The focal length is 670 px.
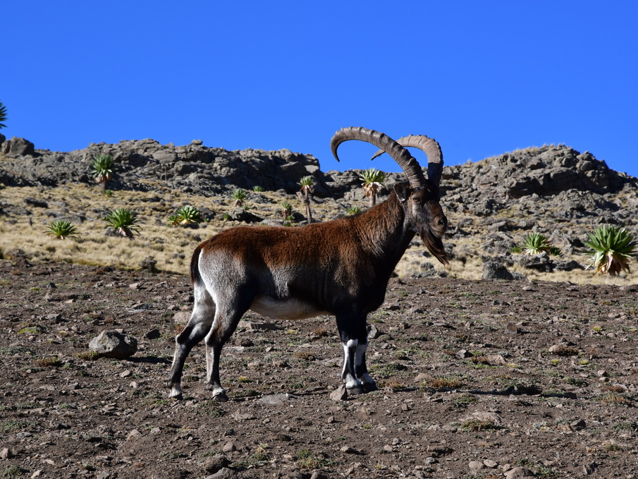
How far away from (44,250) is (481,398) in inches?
1128

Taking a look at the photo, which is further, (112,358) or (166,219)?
(166,219)

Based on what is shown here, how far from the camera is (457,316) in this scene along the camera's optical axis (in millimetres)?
15750

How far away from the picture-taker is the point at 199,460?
20.6 feet

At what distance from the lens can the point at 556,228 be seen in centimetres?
7042

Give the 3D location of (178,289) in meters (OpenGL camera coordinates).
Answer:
(-4.15, -1.48, -19.72)

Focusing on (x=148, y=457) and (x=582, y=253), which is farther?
(x=582, y=253)

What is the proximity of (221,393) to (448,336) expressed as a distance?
609 cm

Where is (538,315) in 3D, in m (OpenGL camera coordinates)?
(5.30, -1.84, -16.17)

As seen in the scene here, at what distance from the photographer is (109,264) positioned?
30.0 metres

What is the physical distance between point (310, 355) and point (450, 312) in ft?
20.3

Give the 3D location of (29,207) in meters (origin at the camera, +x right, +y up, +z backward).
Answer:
(-23.72, 2.65, -54.79)

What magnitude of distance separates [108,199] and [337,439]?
223 ft

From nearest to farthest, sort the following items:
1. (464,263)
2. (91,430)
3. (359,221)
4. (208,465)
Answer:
(208,465)
(91,430)
(359,221)
(464,263)

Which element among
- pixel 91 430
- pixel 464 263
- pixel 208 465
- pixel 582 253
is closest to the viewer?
pixel 208 465

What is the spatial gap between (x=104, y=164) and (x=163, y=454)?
7091 cm

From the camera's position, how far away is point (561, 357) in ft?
38.5

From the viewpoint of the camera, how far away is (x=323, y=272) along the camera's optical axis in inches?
337

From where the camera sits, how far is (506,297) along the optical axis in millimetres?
18796

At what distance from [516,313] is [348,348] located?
8.95 metres

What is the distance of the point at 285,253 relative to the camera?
8539 millimetres

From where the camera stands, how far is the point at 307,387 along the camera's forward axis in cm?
925
